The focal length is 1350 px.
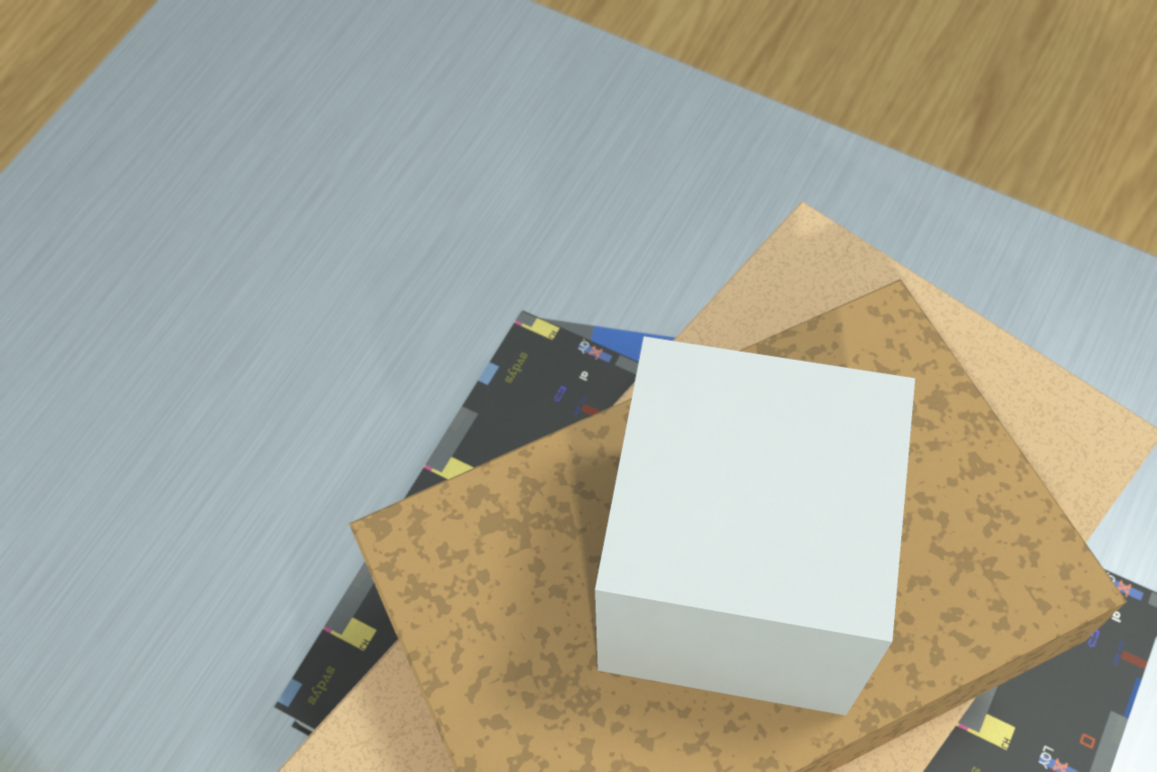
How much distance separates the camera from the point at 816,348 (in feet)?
1.053

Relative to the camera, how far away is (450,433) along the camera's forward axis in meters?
0.396

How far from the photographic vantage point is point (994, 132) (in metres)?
1.531

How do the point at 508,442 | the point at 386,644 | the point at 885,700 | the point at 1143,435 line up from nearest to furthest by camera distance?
the point at 885,700 → the point at 1143,435 → the point at 386,644 → the point at 508,442

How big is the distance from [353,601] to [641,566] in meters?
0.153

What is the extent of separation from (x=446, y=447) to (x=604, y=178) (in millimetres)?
135

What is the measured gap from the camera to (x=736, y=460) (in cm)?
25.1

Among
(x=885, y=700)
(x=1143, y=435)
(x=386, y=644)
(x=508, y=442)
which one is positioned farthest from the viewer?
(x=508, y=442)

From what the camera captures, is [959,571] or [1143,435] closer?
[959,571]

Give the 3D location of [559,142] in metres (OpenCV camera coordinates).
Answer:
(-0.007, -0.088, 0.489)

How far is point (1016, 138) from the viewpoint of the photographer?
1.527 metres

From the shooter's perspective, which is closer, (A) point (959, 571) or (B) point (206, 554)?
(A) point (959, 571)

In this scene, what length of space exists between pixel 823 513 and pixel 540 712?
7.8cm

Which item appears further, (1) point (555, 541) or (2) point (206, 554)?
(2) point (206, 554)

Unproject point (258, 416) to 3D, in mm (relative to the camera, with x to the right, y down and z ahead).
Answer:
(-104, 10, 440)

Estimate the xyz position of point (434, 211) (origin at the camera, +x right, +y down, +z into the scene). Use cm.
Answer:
(-5.1, -6.1, 47.6)

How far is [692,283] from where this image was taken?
460 millimetres

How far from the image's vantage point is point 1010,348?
1.162 feet

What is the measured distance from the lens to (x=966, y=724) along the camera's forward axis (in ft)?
1.162

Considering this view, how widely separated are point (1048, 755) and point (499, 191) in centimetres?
25.7

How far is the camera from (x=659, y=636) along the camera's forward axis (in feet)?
0.844

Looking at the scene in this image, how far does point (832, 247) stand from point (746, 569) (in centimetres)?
15.2

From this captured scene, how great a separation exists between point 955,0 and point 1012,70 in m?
0.120
